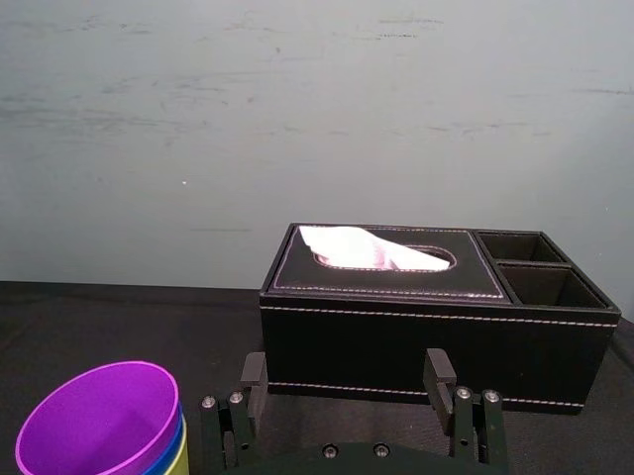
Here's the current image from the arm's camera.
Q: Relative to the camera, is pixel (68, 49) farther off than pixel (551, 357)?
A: Yep
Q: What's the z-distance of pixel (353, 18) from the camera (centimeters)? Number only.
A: 54
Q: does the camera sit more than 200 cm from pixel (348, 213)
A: Nope
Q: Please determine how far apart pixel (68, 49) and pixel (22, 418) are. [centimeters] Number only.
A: 55
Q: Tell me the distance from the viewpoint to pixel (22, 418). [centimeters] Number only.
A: 29
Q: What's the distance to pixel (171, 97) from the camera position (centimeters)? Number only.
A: 61
